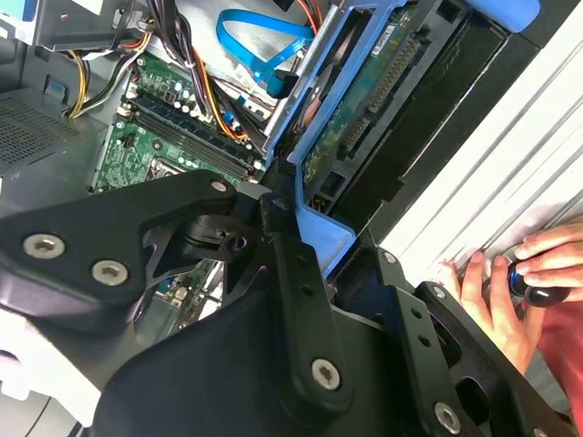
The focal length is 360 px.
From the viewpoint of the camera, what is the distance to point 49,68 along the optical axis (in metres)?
0.374

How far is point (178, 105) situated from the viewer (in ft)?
1.184

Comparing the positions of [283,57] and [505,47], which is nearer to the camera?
[505,47]

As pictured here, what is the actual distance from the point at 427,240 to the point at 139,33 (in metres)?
0.380

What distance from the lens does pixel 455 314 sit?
0.114m

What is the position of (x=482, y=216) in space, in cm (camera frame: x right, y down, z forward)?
(22.5, 0.0, 41.9)

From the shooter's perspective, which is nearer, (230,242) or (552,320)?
(230,242)

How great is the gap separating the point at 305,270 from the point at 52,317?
0.175ft

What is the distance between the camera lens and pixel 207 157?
1.282ft

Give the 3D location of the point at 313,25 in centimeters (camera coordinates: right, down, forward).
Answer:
(1.7, -13.5, 25.4)

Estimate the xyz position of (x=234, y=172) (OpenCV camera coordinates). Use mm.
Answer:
(-61, -47, 394)

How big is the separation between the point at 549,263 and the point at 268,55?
14.41 inches

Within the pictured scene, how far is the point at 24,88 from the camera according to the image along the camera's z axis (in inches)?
14.71

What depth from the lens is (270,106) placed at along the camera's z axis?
0.325m

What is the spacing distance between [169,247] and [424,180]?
16.7 cm

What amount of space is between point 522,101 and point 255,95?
0.873 ft

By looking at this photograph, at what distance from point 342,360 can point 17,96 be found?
16.92 inches

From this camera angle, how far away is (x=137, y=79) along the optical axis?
36.2 cm

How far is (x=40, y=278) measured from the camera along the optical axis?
6.1cm

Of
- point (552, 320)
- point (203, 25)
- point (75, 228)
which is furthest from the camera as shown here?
point (552, 320)

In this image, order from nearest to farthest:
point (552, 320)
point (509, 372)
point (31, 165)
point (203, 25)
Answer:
point (509, 372)
point (31, 165)
point (203, 25)
point (552, 320)

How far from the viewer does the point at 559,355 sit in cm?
58.7
